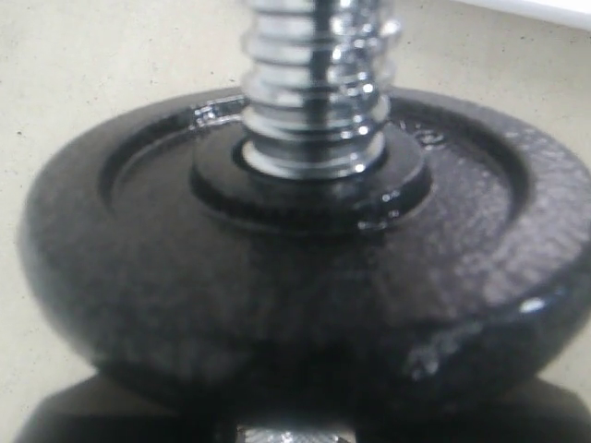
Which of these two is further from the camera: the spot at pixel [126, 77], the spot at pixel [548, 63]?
The spot at pixel [126, 77].
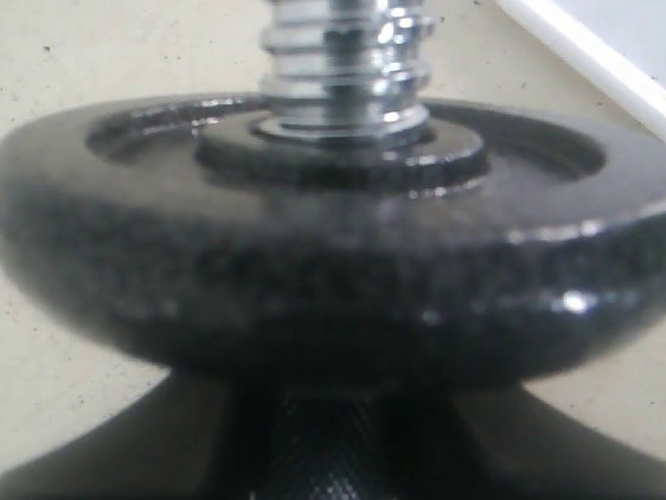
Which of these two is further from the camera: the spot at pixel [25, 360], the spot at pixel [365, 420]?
The spot at pixel [25, 360].
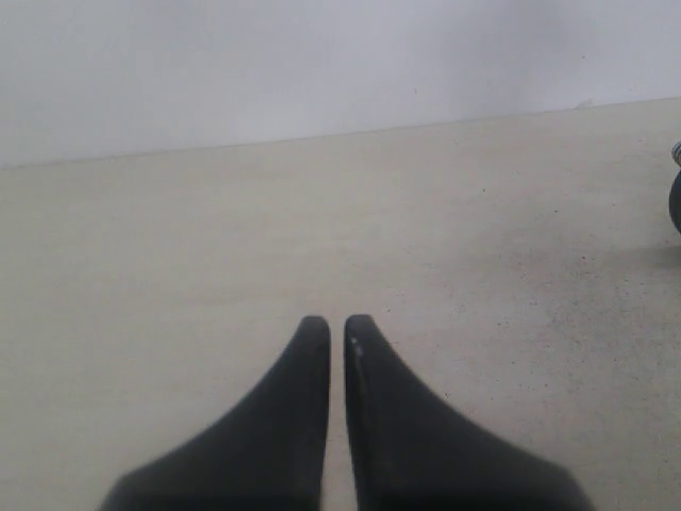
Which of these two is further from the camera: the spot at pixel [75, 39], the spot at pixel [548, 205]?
The spot at pixel [75, 39].
